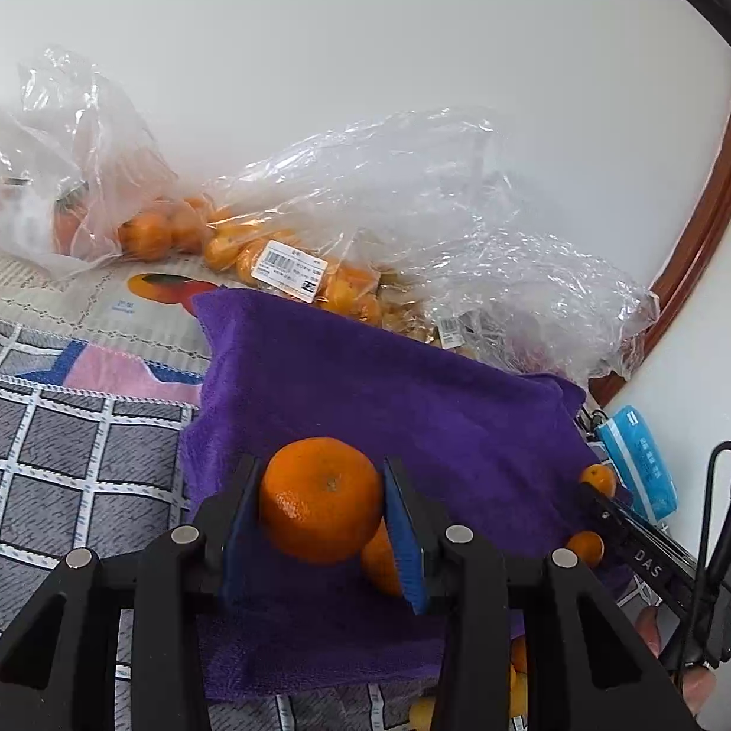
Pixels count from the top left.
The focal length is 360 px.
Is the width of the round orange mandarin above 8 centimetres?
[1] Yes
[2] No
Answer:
[2] No
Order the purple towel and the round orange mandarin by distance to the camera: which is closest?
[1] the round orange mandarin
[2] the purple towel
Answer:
[1] the round orange mandarin
